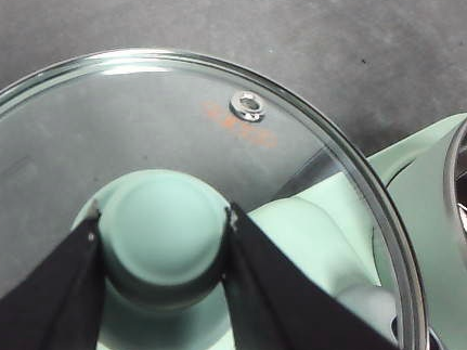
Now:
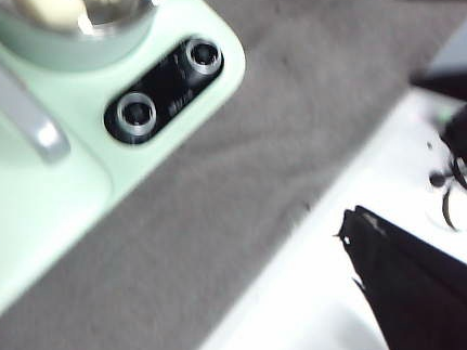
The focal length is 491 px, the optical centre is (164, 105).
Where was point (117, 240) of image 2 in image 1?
out of view
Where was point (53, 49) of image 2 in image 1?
out of view
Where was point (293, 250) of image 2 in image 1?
out of view
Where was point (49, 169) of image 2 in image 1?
out of view
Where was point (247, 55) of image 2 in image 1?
out of view
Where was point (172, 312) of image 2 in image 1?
out of view
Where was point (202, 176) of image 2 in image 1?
out of view
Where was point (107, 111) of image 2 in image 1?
out of view
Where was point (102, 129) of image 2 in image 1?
out of view
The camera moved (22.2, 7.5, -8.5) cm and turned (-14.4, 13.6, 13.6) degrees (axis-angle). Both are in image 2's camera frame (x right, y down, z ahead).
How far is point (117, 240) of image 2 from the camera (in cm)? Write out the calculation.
Match in image 1: out of view, so can't triangulate
Estimated depth ≈ 45.1 cm
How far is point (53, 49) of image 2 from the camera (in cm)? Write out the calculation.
Match in image 1: out of view, so can't triangulate
Estimated depth ≈ 37.3 cm
